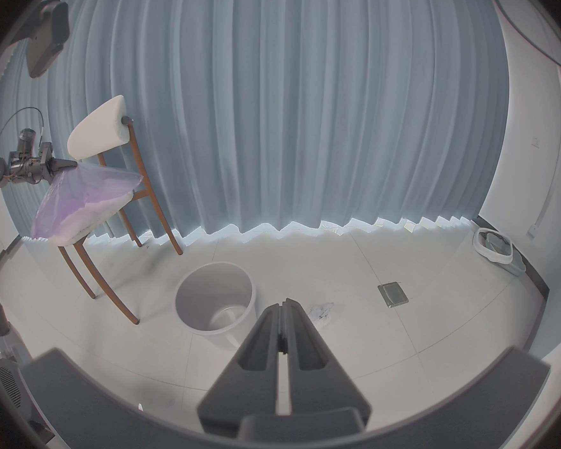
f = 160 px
* **sensor-to-surface at (403, 172) distance:** 795mm
* **the surface at (135, 220)/the surface at (253, 75) closer to camera:** the surface at (253, 75)
* **nearer of the surface at (378, 305) and the surface at (166, 249):** the surface at (378, 305)
* **depth diff the surface at (223, 190) - the surface at (232, 85):** 349mm
* **the surface at (135, 220)–the surface at (232, 85) distance:** 940mm
